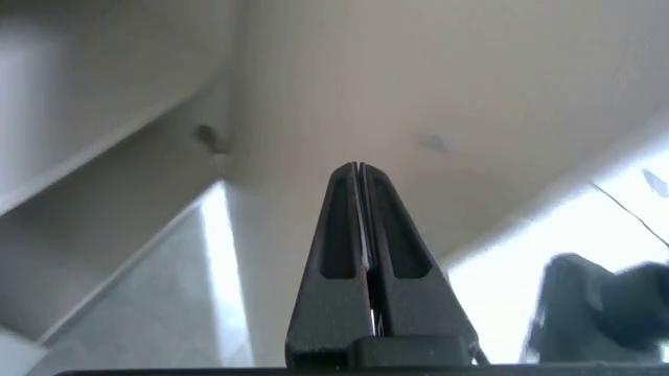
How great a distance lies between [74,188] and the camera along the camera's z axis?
591 millimetres

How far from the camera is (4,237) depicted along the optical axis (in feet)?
1.691

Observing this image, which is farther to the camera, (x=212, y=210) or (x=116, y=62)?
(x=212, y=210)

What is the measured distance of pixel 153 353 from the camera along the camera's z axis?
61.1cm

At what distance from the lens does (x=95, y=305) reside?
2.034ft

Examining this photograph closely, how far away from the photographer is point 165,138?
26.84 inches

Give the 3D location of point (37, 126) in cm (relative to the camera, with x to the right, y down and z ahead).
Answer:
(-31.6, -6.9, 35.7)

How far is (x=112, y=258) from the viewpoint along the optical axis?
22.23 inches

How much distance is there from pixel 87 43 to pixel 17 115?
141 mm

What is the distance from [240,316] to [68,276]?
0.308m

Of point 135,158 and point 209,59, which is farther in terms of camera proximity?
point 135,158

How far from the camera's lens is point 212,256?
740mm

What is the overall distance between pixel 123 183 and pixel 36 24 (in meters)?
0.282

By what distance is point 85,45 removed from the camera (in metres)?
0.436

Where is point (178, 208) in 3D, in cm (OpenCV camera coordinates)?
(-30.0, 3.2, 65.0)

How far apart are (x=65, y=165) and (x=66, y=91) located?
0.103 m

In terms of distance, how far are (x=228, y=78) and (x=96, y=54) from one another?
16.4cm

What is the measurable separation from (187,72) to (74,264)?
0.362 meters

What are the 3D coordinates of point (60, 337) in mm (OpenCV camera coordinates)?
(-475, 254, 581)

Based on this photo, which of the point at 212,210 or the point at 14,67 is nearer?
the point at 14,67

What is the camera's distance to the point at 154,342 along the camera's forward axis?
621mm
